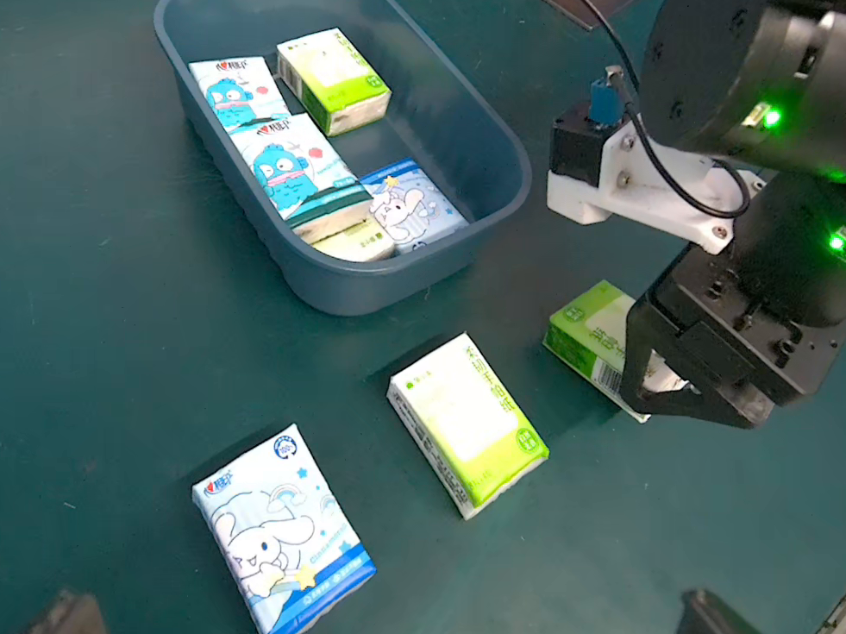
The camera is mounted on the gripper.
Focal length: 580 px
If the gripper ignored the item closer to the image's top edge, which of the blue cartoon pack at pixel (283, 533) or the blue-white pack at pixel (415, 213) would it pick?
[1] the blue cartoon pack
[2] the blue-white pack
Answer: 1
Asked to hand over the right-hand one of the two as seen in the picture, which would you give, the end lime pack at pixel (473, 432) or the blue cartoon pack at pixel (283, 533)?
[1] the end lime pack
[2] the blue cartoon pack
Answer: 1
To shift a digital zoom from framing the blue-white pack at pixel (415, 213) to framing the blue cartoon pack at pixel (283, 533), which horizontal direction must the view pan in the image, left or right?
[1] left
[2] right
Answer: 1
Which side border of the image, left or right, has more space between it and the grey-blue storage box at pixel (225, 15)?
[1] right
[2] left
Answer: 1
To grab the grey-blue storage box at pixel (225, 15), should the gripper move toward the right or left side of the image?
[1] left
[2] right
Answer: 1
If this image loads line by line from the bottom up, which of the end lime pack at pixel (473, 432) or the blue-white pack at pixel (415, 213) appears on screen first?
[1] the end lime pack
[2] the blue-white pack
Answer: 1
